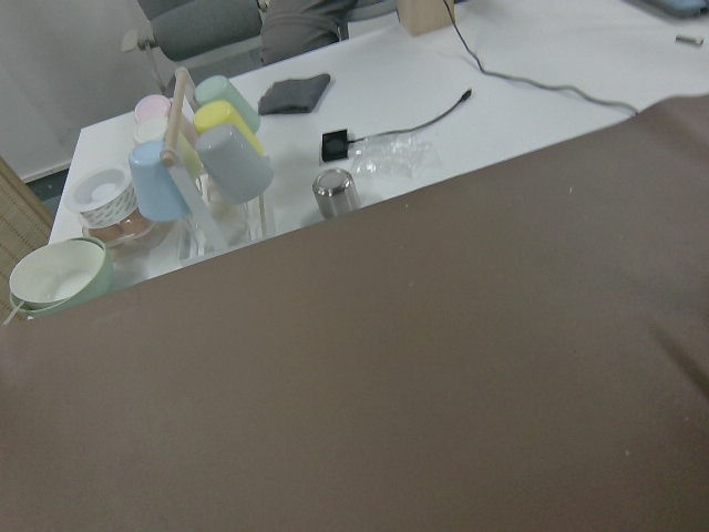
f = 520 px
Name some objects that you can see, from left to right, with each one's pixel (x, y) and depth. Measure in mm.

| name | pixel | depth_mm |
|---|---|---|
| green bowl | [101, 283] | 608 |
| pink cup | [152, 105] | 703 |
| blue cup | [158, 198] | 582 |
| cup rack | [204, 222] | 603 |
| yellow cup | [214, 113] | 613 |
| gray cup | [240, 175] | 588 |
| dark gray cloth | [290, 28] | 1244 |
| dark gray cloth | [291, 95] | 946 |
| silver metal cup | [335, 191] | 622 |
| clear plastic bag | [404, 155] | 770 |
| cardboard box | [521, 343] | 401 |

